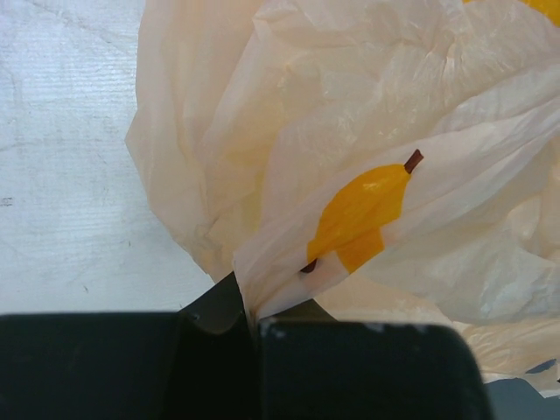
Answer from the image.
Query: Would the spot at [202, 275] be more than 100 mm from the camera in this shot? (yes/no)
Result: Yes
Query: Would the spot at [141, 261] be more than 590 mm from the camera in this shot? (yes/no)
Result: No
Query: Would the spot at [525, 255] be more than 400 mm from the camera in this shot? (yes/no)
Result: No
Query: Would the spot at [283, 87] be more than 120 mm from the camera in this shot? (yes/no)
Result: Yes
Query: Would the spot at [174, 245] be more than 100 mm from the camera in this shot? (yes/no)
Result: Yes
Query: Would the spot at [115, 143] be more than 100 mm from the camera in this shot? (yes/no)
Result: Yes
